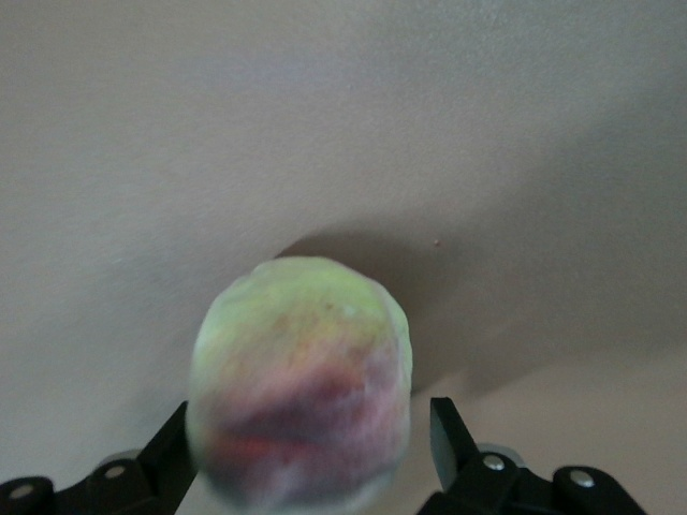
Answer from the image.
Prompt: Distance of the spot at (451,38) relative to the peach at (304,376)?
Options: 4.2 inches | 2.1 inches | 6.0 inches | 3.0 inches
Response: 4.2 inches

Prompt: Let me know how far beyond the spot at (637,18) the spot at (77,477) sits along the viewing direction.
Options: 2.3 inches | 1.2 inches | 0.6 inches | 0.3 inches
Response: 2.3 inches

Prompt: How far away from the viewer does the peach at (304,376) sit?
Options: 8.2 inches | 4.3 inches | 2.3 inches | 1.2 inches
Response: 4.3 inches

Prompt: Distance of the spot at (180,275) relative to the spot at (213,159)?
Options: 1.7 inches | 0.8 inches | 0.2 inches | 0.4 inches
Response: 1.7 inches

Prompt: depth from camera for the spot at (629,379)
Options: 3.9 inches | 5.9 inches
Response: 5.9 inches

